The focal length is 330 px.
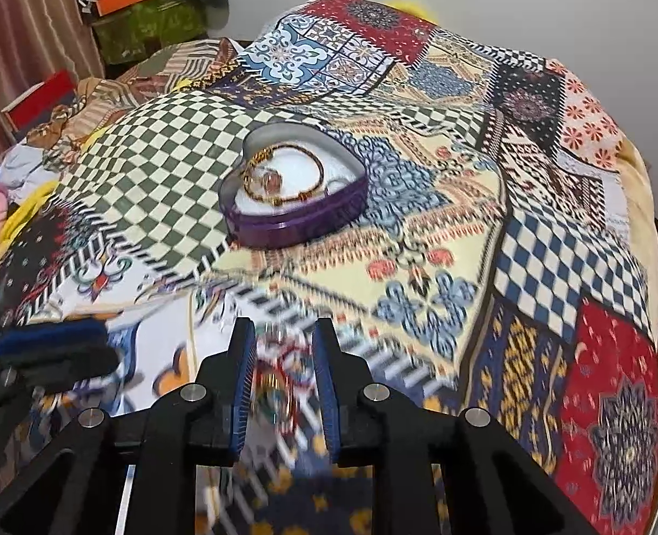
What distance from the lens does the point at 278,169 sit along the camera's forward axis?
9.20 inches

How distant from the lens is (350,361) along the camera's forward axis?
0.098m

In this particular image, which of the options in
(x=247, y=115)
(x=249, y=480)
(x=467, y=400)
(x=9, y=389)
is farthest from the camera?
(x=247, y=115)

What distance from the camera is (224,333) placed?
157 millimetres

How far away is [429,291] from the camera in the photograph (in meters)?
0.181

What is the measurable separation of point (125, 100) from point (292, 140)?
0.825 meters

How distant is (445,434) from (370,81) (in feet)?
1.656

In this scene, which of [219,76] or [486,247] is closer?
[486,247]

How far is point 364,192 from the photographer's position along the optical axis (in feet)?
0.734

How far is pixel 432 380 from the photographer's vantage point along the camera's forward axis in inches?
5.84

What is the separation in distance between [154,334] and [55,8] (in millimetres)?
1919

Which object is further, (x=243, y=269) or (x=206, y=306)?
(x=243, y=269)

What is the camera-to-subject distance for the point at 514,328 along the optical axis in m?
0.185

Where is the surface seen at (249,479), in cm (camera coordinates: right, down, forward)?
(-2.8, 8.6, 11.2)

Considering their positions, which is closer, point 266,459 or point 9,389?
point 9,389

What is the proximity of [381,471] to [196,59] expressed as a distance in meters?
1.108

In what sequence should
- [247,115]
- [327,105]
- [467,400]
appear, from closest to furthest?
[467,400] → [247,115] → [327,105]

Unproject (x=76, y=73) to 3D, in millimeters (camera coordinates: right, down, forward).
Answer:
(-1286, -1017, 1148)

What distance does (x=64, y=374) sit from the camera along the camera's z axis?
91mm

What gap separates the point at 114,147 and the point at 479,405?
37.0 centimetres

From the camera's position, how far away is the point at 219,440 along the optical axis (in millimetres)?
67

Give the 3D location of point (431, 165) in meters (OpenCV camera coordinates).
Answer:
(0.092, -0.087, 0.273)

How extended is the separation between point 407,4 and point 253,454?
4.802 ft
